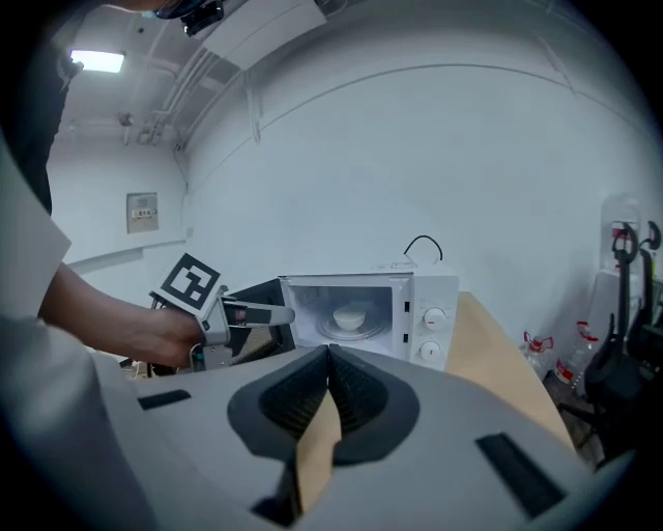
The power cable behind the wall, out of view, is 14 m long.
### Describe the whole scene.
A white microwave with its door open stands on a wooden surface against a plain white wall, with a white bowl inside it. On the left, a person's arm reaches in holding a device with a black and white square marker, and clear plastic bottles and some black equipment are on the right. The dark jaws of a gripper fill the lower middle of the view.

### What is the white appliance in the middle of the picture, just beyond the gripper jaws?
A microwave

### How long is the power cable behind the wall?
The power cable behind the wall is 14 m long.

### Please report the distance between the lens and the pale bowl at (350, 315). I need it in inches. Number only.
17.1

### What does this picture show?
A gripper camera looks toward an open white microwave with a bowl inside, while a person's hand holds a device at the left.

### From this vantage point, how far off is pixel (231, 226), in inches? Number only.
49.3

